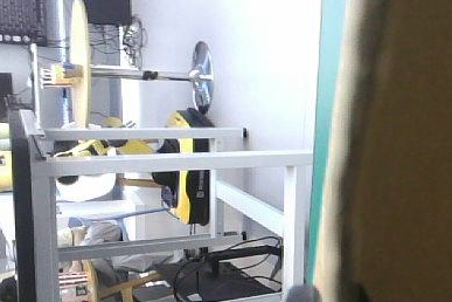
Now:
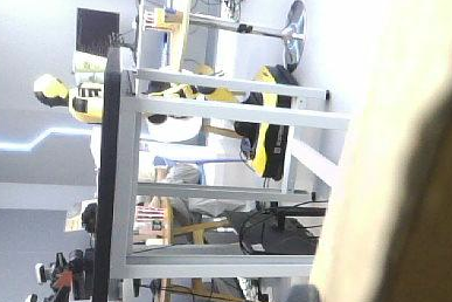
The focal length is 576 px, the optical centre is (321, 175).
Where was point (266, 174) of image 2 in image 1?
[192, 221]
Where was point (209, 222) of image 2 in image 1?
[137, 279]
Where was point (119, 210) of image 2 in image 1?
[42, 281]
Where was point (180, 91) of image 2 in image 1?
[90, 148]
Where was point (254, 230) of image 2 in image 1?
[188, 279]
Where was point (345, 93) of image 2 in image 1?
[261, 128]
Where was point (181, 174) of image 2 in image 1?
[101, 233]
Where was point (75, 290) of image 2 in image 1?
out of view
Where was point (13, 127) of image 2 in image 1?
out of view
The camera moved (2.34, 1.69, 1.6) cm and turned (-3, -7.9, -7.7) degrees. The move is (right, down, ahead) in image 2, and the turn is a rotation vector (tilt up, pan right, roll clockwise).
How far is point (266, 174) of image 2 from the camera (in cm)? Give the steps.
Match in image 1: (192, 221)
Lens distortion: small
Without the rotation = (192, 221) rotated by (3, 7.9, 7.7) degrees = (271, 178)
Shift in x = 271 - 266 = 5 px, too small to triangulate
Depth ~ 350.2 cm
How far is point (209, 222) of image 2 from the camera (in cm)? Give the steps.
Match in image 1: (137, 279)
Lens distortion: small
Without the rotation = (137, 279) rotated by (3, 7.9, 7.7) degrees = (212, 226)
Shift in y = 226 - 222 = 4 px, too small to triangulate
Depth ~ 352.6 cm
